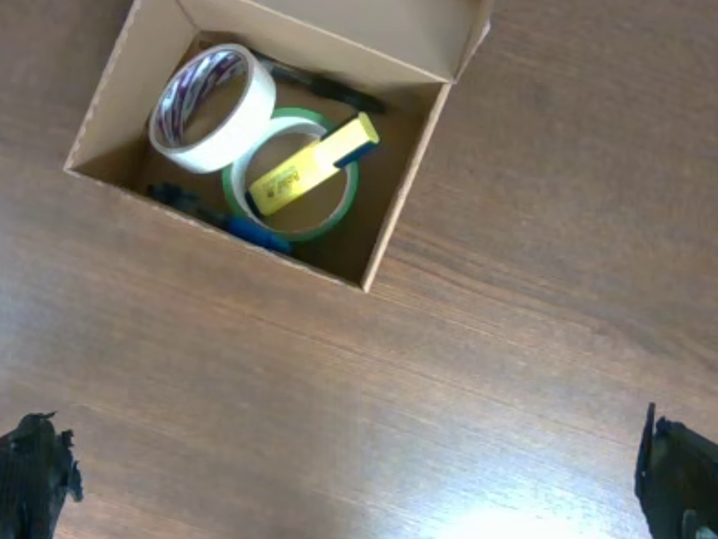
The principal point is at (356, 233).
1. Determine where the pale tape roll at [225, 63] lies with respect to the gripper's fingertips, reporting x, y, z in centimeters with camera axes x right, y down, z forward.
[-9.3, -15.7, 32.6]
